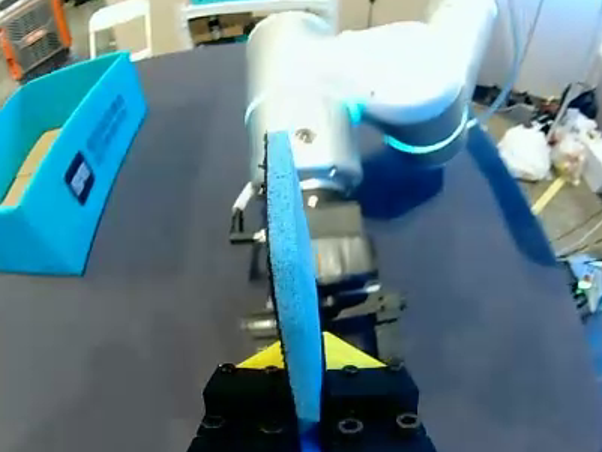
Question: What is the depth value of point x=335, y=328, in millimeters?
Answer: 303 mm or so.

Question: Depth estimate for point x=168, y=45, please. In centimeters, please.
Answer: The depth is 195.0 cm.

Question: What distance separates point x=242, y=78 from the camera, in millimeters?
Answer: I'd estimate 607 mm.

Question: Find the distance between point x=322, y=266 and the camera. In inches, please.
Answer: Depth: 6.9 in.

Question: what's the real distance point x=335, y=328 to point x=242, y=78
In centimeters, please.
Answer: They're about 53.3 cm apart.

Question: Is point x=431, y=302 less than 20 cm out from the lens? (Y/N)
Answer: N

